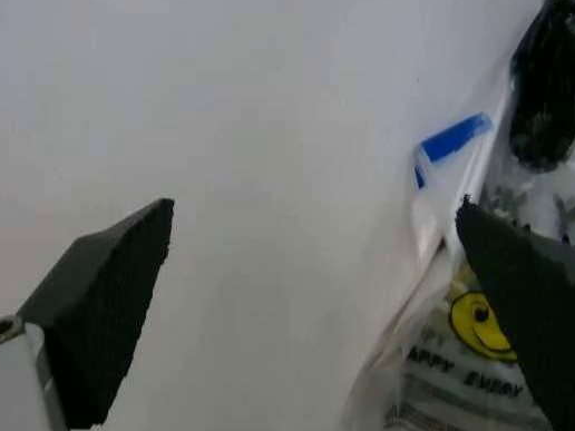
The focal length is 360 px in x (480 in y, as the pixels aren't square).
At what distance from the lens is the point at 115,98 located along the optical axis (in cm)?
38.5

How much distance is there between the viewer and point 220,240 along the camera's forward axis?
0.426 metres

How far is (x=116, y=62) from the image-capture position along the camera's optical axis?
376 mm

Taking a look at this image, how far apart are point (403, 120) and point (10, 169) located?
1.450ft

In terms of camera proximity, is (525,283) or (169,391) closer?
(525,283)

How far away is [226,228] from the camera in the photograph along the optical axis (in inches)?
16.65

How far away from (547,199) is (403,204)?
14.8 cm

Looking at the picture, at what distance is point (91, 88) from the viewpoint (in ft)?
1.252

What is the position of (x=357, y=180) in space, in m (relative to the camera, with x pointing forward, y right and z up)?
(0.413, 0.079, 0.030)

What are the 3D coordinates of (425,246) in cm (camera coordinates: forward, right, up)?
(35.0, 13.2, -2.2)

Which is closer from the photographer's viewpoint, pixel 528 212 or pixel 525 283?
pixel 525 283

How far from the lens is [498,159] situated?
1.296 ft

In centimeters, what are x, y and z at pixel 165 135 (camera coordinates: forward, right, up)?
(39.5, -13.4, 6.6)

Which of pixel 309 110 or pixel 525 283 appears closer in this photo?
pixel 525 283

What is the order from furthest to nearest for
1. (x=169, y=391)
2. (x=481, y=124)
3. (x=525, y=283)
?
(x=169, y=391) → (x=481, y=124) → (x=525, y=283)

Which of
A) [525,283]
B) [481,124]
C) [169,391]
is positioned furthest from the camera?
[169,391]

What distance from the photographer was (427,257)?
349 millimetres

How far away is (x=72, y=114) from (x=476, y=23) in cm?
43.5

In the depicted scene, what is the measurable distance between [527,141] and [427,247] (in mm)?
149

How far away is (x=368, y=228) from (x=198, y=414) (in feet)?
0.954

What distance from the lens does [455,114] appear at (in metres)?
0.397

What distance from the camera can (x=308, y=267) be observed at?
436 mm
